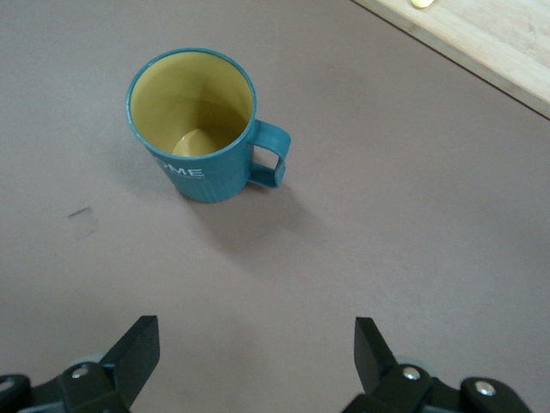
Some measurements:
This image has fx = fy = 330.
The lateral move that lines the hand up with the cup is 60 mm to the left.
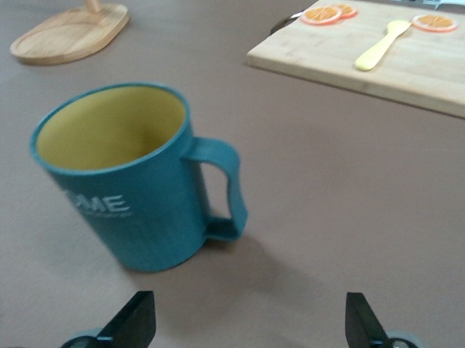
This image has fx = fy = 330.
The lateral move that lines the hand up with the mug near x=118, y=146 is 96 mm to the left.
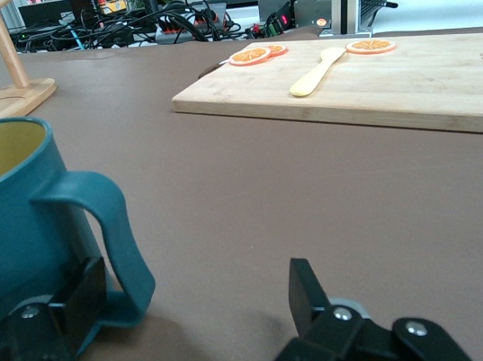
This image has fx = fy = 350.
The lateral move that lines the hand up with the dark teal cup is 62 mm to the left.
